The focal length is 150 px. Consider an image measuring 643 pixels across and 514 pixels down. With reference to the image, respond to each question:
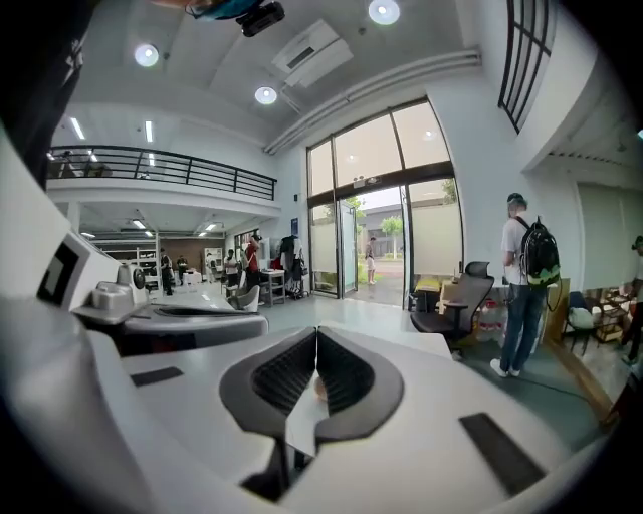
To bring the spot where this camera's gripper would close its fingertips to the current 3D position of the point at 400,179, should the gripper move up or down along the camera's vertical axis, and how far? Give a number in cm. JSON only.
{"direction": "up", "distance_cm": 150.9}

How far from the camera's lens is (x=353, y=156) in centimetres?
330.9

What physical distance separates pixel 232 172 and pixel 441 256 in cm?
525.8

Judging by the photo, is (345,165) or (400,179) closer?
(400,179)

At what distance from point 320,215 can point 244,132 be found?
11.122 feet

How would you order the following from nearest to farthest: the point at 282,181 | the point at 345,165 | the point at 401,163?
the point at 401,163, the point at 345,165, the point at 282,181

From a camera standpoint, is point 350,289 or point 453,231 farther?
point 350,289

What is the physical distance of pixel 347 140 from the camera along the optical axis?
3384 mm

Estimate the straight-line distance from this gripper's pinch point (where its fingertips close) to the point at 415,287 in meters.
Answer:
3.102

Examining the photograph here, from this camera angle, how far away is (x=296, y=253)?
372.1cm

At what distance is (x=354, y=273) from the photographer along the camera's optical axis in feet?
13.073

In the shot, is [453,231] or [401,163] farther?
[401,163]

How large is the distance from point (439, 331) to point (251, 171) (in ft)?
17.305

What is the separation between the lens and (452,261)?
7.012 ft

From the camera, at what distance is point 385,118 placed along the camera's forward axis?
2.674m

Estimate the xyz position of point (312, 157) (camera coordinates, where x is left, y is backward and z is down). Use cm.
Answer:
(19.0, -412.8, -289.1)

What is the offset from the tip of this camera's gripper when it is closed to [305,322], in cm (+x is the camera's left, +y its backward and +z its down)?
(22.2, -235.1, 114.9)

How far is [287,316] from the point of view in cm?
268.1

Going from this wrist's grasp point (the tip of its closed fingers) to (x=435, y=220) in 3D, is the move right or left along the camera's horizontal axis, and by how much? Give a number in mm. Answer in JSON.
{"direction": "right", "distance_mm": 2112}

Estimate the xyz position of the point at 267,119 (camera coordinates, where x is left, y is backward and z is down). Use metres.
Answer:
(1.560, -3.586, -4.034)

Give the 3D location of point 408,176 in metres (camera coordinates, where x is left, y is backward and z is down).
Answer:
(-1.726, -2.507, -1.487)

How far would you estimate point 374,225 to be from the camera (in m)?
3.493

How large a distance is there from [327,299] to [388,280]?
1.553m

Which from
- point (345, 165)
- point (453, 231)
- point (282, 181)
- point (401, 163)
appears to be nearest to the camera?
point (453, 231)

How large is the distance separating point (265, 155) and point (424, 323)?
18.639 ft

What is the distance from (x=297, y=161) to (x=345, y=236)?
8.707ft

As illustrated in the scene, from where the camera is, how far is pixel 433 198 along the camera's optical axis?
2.319m
